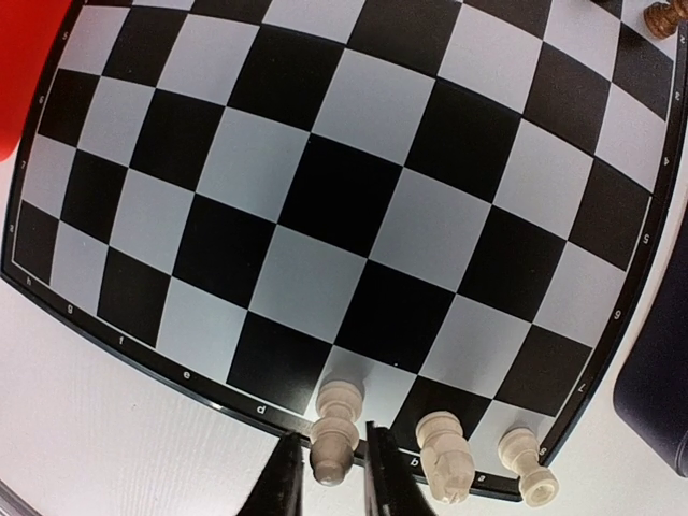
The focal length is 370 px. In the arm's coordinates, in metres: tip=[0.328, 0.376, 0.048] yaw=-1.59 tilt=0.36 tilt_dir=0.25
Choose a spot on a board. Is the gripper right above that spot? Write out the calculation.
Board: at (275, 198)
Going straight down, the gripper lands at: (333, 446)
Offset right in the picture ≈ -0.021 m
Offset up in the picture ≈ 0.069 m
Picture right, in the arm's axes = (cos(yaw), sin(yaw)) = (cos(-1.59), sin(-1.59)) = (-0.019, -1.000)
Picture up, in the arm's axes = (-sin(yaw), cos(yaw)) = (1.000, -0.019)
Move = offset right · picture right + offset up · picture up = -0.021 · (-0.019, -1.000) + 0.069 · (1.000, -0.019) = (0.069, 0.020) m
Goal = tip + move = (0.328, 0.376) + (0.069, 0.020) = (0.397, 0.396) m
Distance to move = √(0.069² + 0.020²) = 0.072 m
Lined up (within 0.02 m)? 0.072 ≥ 0.02, so no
